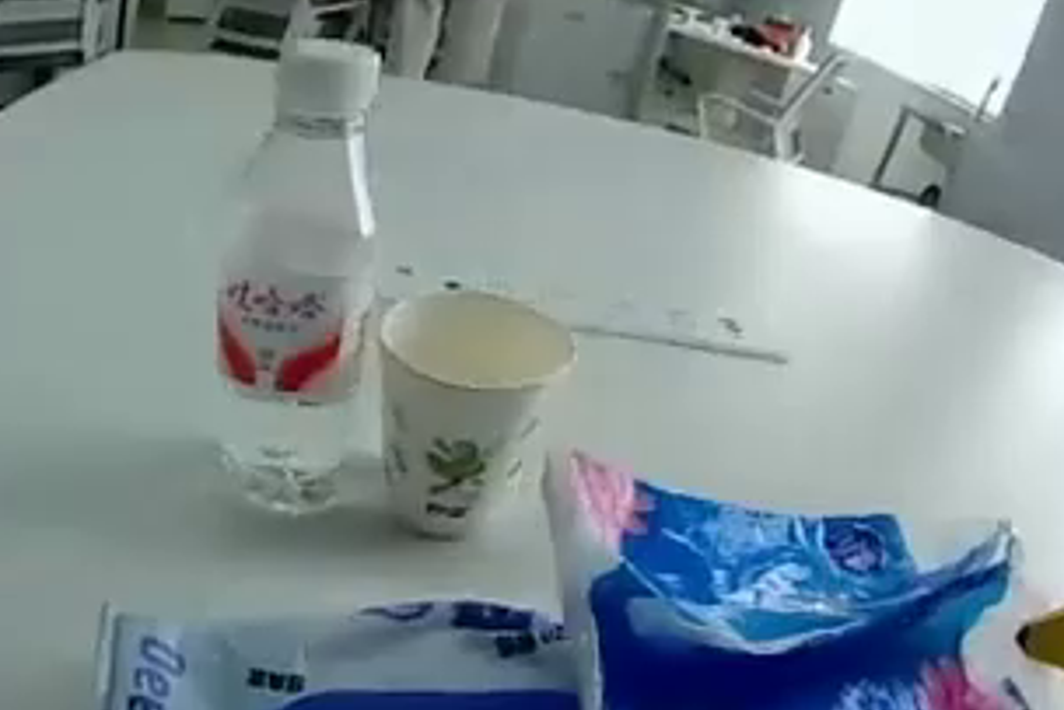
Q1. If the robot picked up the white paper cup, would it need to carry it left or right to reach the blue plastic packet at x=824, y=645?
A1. Right.

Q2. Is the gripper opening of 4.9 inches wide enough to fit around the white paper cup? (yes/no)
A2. Yes.

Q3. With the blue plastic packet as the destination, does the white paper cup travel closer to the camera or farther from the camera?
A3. Closer.

